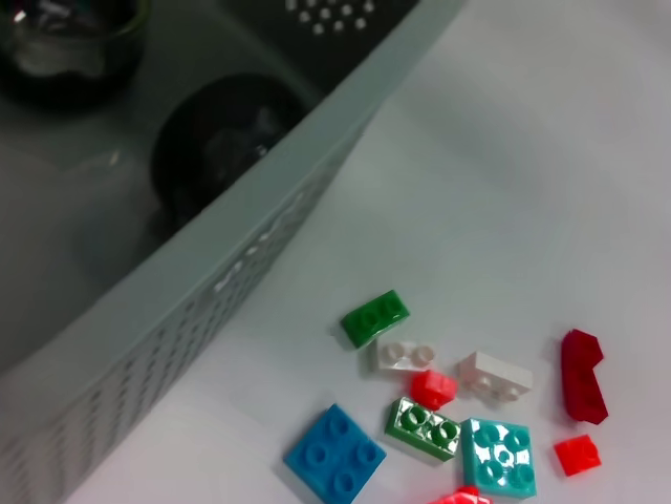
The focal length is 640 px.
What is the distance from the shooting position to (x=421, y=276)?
336 mm

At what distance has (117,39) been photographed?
0.281 meters

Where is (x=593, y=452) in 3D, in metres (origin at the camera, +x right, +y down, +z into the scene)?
(0.125, 0.093, 0.305)

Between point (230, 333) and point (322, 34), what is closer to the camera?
point (230, 333)

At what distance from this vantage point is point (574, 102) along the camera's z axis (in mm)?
459

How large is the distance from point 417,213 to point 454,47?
0.151 m

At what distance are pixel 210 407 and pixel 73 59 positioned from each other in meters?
0.160

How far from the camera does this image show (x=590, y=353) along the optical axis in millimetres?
337

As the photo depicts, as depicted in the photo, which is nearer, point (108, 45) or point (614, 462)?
point (108, 45)

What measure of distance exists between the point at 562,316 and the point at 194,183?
219 millimetres

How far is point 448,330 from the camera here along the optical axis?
0.325 metres

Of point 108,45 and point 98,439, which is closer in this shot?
point 98,439

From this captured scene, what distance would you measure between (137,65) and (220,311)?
0.507 feet

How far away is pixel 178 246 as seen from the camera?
12.2cm

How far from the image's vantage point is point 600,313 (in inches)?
14.45

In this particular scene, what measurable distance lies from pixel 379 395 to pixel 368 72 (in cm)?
17.2

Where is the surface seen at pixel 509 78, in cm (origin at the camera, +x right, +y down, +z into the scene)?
(12.5, -12.3, 44.6)

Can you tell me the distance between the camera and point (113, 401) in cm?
17.0

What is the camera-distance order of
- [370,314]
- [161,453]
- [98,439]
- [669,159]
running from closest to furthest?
1. [98,439]
2. [161,453]
3. [370,314]
4. [669,159]

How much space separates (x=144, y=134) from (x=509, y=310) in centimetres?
21.0

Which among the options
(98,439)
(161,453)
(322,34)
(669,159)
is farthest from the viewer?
(669,159)

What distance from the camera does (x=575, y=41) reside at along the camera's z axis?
1.632 ft

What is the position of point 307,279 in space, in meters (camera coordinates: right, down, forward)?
(-0.010, 0.012, 0.312)
